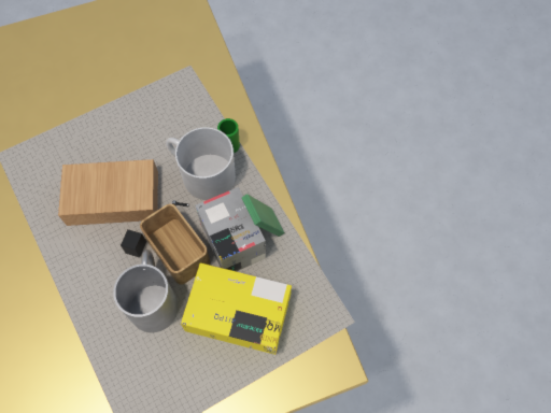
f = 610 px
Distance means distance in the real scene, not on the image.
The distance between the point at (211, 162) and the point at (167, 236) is 154 millimeters.
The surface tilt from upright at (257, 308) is 90 degrees.
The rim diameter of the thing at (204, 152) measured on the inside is 89 millimeters.
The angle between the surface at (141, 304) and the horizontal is 0 degrees.
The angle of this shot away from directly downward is 24 degrees.
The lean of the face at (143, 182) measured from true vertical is 90 degrees.
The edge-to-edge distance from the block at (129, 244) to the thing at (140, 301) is 26 millimeters.
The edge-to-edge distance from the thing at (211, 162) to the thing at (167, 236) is 47 millimeters.
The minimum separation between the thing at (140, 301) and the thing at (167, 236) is 7 millimeters.
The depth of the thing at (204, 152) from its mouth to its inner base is 86 millimeters.
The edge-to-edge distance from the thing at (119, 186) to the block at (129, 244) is 29 millimeters.
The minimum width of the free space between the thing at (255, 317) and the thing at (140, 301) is 21 millimeters.
